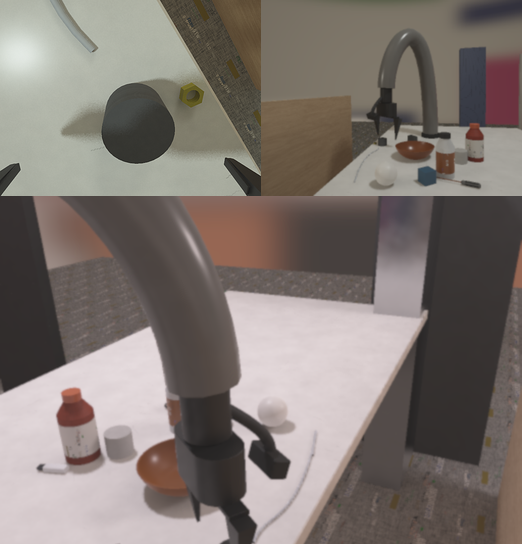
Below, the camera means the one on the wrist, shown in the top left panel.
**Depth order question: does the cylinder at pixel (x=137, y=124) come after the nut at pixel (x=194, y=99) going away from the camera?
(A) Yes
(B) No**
B

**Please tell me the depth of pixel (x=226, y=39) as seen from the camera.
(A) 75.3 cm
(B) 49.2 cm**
A

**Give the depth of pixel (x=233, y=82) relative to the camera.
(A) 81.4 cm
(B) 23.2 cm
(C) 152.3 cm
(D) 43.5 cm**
A

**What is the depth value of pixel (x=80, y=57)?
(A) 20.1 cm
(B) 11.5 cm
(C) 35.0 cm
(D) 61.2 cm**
B

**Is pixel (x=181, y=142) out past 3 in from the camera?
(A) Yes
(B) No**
A

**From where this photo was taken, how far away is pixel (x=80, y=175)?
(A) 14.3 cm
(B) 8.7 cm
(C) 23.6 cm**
A

